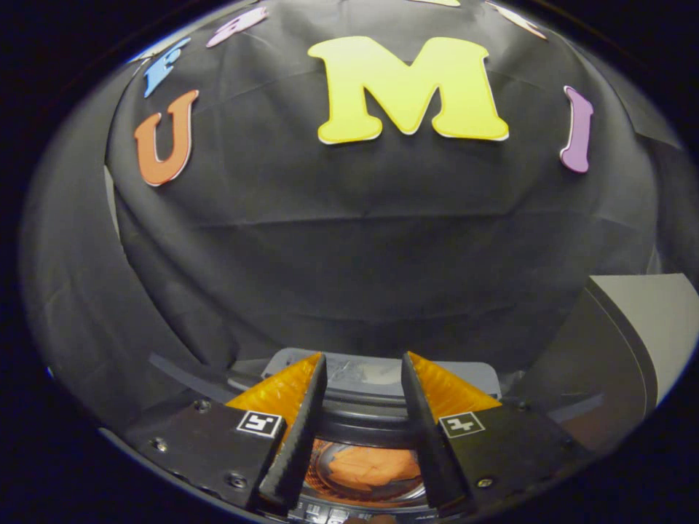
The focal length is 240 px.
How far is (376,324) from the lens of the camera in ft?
2.106

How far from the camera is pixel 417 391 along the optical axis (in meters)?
0.095

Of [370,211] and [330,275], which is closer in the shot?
[370,211]

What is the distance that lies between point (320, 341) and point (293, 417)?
689 mm

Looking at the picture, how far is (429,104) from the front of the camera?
0.319m

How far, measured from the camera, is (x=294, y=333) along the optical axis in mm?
720

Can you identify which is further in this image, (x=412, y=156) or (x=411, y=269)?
(x=411, y=269)

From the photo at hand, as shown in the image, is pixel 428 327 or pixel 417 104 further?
pixel 428 327

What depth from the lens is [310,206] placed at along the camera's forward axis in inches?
18.60

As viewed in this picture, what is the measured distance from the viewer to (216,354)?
0.832 metres

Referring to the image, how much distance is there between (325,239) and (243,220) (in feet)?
0.684

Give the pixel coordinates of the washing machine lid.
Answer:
(625, 341)

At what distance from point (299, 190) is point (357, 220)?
0.140 m

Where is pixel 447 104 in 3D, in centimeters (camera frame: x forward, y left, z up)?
(31.1, -17.4, 34.3)

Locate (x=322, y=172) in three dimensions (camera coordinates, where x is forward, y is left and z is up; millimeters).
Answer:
(429, 55, 200)

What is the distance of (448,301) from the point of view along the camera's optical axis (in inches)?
22.31

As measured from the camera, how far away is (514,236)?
0.441 m

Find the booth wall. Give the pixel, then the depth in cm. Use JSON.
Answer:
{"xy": [362, 239], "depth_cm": 50.1}
